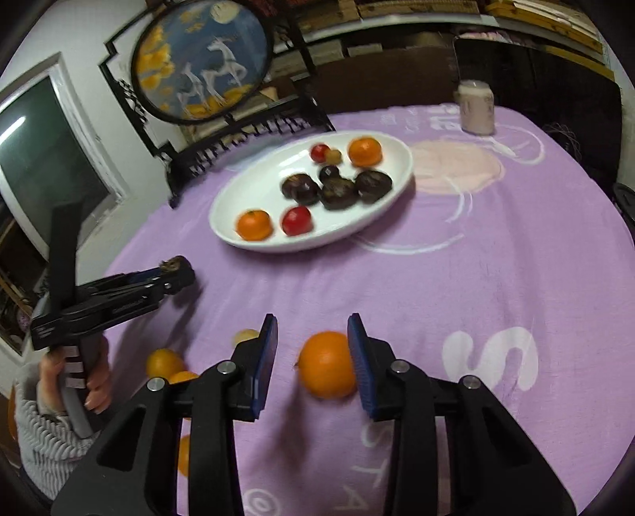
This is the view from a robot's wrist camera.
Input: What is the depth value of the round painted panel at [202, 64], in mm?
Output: About 329 mm.
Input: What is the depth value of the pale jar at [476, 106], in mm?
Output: About 269 mm.
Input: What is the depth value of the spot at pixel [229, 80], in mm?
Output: About 372 mm.
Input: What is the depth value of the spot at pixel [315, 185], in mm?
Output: About 268 mm.
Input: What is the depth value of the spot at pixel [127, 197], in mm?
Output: About 1054 mm.
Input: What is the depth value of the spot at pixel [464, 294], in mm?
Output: About 153 mm.
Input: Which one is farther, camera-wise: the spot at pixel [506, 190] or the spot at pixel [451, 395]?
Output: The spot at pixel [506, 190].
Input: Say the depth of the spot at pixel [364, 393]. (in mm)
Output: About 75 mm.
